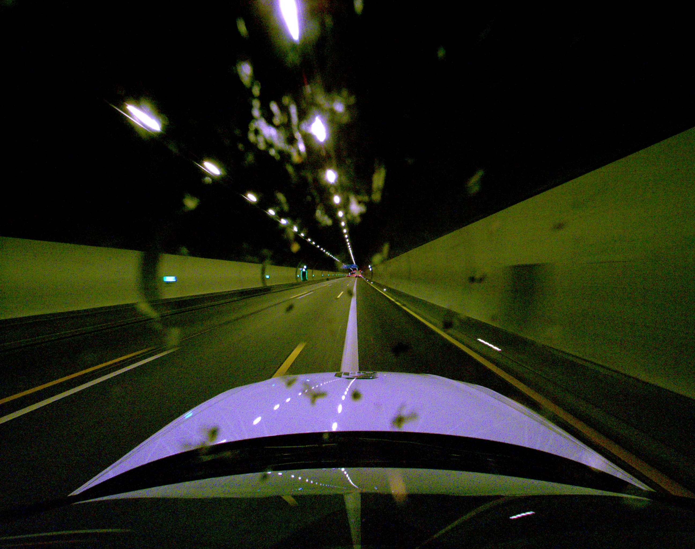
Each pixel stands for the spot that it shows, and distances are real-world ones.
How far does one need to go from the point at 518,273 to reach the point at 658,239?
2.92m

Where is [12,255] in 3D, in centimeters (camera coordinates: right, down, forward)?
(-1275, -67, 976)

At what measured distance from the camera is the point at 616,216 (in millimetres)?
3849

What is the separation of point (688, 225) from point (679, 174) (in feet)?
1.99

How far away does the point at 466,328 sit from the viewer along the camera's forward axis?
22.1ft

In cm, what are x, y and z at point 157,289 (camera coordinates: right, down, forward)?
(-1260, 102, 1680)

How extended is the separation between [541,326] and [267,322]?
23.6ft

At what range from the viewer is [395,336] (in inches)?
249

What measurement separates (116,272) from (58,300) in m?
3.15

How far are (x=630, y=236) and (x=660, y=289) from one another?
801mm

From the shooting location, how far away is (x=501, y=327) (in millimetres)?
6407

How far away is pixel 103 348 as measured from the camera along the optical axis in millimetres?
5471

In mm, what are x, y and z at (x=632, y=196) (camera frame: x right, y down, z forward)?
(3874, -1038, 3590)

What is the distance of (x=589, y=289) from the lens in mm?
4315

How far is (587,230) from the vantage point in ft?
14.3

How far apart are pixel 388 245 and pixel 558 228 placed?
65.4 ft

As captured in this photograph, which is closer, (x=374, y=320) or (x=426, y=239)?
(x=374, y=320)

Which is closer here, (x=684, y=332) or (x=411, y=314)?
(x=684, y=332)

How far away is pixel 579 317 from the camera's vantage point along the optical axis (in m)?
4.44

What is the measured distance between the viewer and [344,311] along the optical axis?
10.9 metres

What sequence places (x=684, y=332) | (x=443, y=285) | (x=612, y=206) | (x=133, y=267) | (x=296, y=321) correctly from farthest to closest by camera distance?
(x=133, y=267) > (x=443, y=285) > (x=296, y=321) > (x=612, y=206) > (x=684, y=332)

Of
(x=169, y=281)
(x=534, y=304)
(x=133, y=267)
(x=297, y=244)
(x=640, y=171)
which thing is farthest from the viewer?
(x=297, y=244)

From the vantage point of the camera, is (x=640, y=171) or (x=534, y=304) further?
(x=534, y=304)
